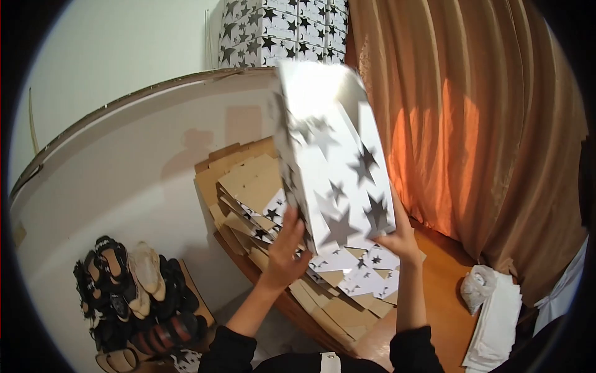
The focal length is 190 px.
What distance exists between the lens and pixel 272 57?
0.472m

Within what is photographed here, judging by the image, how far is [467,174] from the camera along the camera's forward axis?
54.8 cm

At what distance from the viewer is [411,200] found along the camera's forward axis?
2.931ft

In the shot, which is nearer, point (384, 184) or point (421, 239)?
point (384, 184)

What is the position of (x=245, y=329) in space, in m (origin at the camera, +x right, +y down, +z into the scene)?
(-0.112, 0.285, 0.284)

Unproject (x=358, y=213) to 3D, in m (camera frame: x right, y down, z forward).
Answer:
(0.078, 0.040, 0.254)

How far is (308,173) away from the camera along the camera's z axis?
23.4 cm

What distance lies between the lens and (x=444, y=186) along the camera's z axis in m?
0.681

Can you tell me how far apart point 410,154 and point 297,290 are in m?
0.737

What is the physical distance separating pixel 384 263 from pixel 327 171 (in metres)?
0.578

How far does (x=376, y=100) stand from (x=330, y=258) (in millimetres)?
649

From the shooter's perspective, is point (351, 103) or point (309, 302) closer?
point (351, 103)

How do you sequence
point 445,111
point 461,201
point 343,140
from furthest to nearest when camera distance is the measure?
point 461,201 → point 445,111 → point 343,140

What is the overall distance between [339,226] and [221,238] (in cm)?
71.0

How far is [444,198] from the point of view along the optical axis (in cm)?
69.5

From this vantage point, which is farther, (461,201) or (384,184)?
(461,201)

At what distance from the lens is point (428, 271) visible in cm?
62.1

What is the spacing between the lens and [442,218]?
2.380 ft

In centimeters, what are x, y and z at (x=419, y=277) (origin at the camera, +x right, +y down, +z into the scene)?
(20.7, 16.6, 26.4)

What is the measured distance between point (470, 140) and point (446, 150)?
0.133m

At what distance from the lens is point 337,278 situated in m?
0.571

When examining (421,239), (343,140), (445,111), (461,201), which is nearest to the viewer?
(343,140)

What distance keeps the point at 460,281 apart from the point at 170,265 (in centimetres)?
130.7
